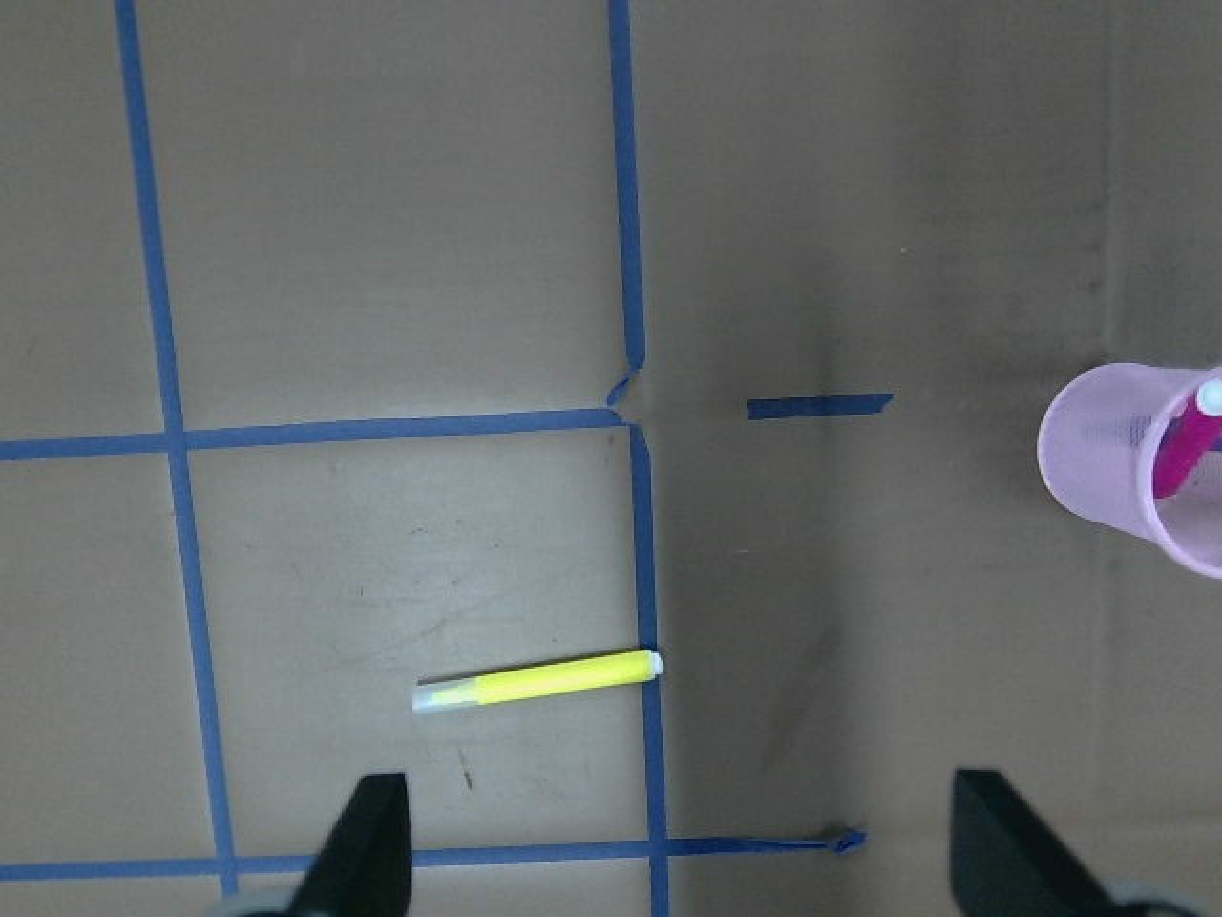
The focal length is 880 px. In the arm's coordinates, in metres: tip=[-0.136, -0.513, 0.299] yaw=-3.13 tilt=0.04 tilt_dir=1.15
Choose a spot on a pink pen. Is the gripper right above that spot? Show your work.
Pink pen: pixel (1190, 444)
Going straight down, the gripper lands at: (648, 492)
Offset right in the picture ≈ 0.229 m
Offset up in the picture ≈ 0.033 m
Picture right, in the arm's axes = (cos(yaw), sin(yaw)) = (cos(-3.13), sin(-3.13)) = (-1.000, -0.012)
Picture up, in the arm's axes = (-sin(yaw), cos(yaw)) = (0.012, -1.000)
Move = offset right * picture right + offset up * picture up = 0.229 * (-1.000, -0.012) + 0.033 * (0.012, -1.000) = (-0.229, -0.036) m
New position = tip + move = (-0.136, -0.513) + (-0.229, -0.036) = (-0.365, -0.549) m
Length of the move = sqrt((-0.229)^2 + (-0.036)^2) = 0.232 m
Lined up (within 0.02 m)? 0.232 >= 0.02, so no
